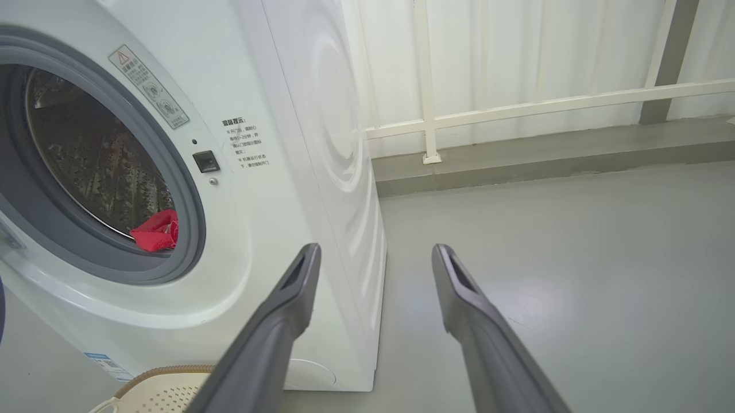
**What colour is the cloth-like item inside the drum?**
Red

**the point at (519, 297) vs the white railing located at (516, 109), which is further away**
the white railing located at (516, 109)

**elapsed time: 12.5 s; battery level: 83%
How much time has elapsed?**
12.5 s

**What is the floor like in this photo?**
It is a smooth, plain grey floor.

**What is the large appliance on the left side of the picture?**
A front-loading washing machine

